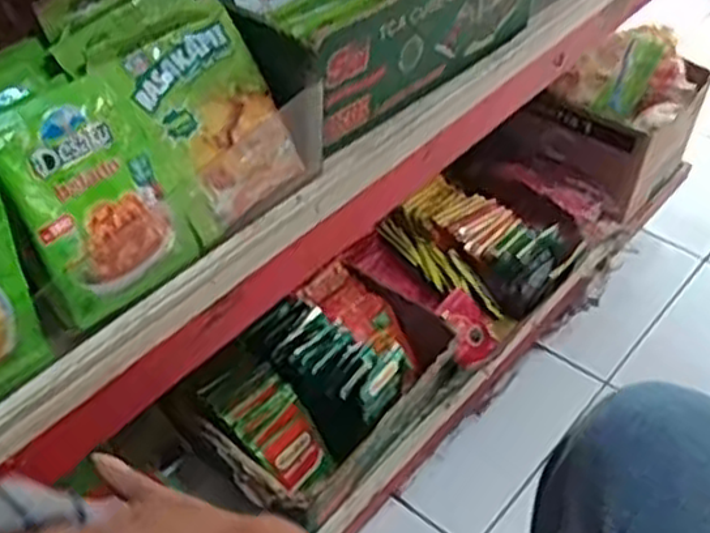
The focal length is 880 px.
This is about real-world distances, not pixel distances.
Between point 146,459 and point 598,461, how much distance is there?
0.553 metres

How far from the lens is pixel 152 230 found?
1.553 feet

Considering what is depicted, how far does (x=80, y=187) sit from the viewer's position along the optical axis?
1.459ft

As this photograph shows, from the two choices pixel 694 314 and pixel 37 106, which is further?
pixel 694 314

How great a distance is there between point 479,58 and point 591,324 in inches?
22.97

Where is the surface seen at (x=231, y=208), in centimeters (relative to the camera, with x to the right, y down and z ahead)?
(-7.2, -3.4, 51.2)

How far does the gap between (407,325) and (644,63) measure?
0.495 metres

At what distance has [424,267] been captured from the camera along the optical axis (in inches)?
40.19

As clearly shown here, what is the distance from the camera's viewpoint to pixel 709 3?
6.442ft

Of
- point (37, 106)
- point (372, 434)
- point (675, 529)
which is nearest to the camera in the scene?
point (675, 529)

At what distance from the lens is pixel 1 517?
1.007 ft

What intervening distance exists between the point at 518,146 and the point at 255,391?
504 mm

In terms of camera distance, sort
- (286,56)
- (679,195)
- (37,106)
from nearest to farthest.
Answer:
(37,106)
(286,56)
(679,195)

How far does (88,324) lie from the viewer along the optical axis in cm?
44.8

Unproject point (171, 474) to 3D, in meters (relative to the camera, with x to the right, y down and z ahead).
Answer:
(-0.181, 0.205, 0.859)

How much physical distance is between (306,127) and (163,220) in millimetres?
117

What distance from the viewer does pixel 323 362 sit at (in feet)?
2.841

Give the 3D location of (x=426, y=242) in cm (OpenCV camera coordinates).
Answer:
(8.5, -2.9, 104.8)

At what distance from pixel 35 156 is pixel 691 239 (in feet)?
4.494

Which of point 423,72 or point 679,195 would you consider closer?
point 423,72

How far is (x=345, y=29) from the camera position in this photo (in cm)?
52.8

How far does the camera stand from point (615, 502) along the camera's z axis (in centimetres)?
40.7

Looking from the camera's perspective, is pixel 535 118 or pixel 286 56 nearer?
pixel 286 56
